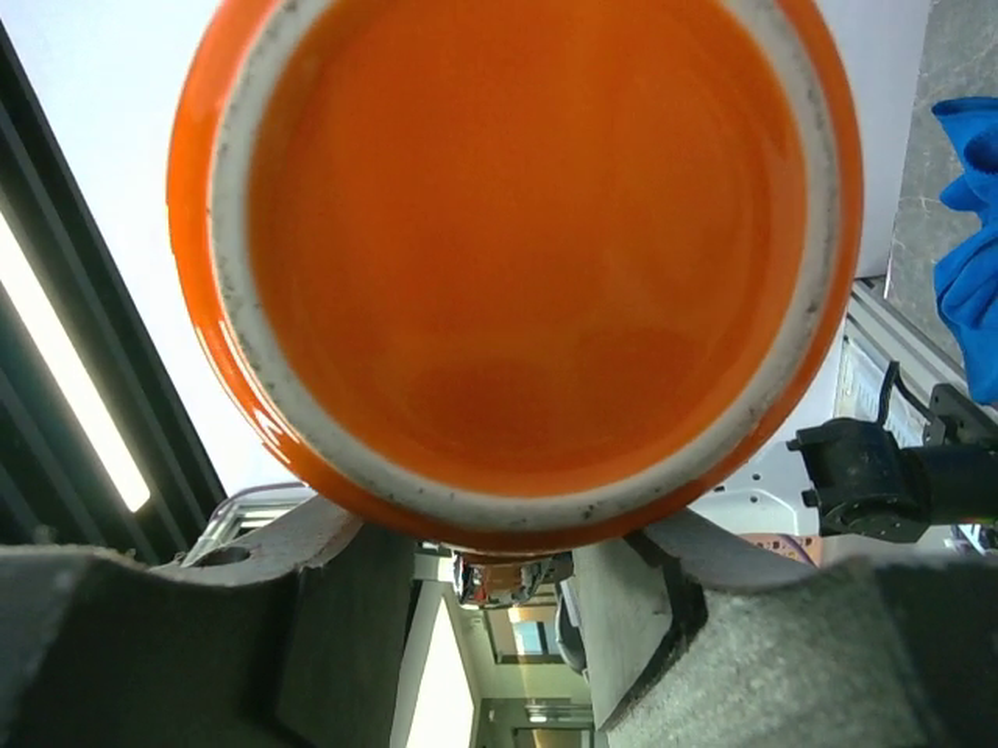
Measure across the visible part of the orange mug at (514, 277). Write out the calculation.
True span ≈ 8.1 cm
Edges: (181, 277), (850, 277)
Span in the image = 850 − 181 = 669 px
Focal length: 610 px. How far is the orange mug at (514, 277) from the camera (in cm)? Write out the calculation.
Depth = focal length × true span ÷ span in the image = 610 × 8.1 ÷ 669 = 7.4 cm
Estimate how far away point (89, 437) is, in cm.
204.3
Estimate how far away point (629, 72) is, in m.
0.072
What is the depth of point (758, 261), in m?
0.078
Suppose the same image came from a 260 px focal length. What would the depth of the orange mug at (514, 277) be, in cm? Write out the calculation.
Depth = focal length × true span ÷ span in the image = 260 × 8.1 ÷ 669 = 3.1 cm
